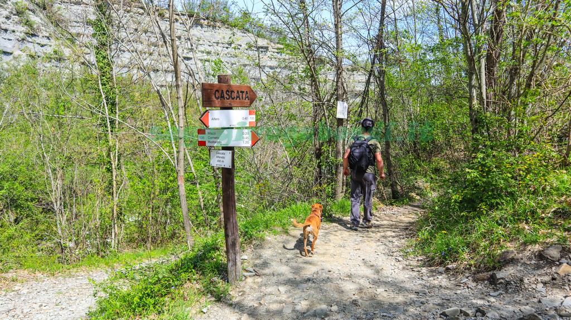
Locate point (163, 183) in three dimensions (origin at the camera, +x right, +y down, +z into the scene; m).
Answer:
(-3.29, 0.63, 9.13)

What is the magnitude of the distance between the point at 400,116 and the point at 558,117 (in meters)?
7.88

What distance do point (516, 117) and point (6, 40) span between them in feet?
133

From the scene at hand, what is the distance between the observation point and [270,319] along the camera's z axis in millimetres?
3590

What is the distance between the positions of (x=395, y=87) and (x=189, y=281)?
855 cm

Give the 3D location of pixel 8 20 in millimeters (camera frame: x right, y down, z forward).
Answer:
(-24936, -12556, 30438)

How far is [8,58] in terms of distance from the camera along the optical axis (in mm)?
30750

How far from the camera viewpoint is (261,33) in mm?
8000

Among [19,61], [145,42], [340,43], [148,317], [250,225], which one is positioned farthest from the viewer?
[19,61]

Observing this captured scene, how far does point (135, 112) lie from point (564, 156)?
449 inches

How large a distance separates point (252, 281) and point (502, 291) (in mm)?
2804

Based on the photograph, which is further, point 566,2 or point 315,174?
point 315,174

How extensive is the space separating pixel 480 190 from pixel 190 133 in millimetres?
7708

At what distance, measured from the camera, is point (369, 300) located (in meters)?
3.67

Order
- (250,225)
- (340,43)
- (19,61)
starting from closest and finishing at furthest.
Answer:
(250,225), (340,43), (19,61)

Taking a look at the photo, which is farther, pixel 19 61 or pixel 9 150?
pixel 19 61

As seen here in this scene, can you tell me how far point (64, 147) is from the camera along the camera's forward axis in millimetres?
9508

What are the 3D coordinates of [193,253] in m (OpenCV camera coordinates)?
(-1.37, 1.40, 5.05)

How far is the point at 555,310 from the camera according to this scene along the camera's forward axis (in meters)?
2.82

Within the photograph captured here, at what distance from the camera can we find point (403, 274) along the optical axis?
4391mm

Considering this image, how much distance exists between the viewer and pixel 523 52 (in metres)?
5.18

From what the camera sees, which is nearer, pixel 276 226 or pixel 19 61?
pixel 276 226

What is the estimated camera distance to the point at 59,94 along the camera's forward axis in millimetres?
10375
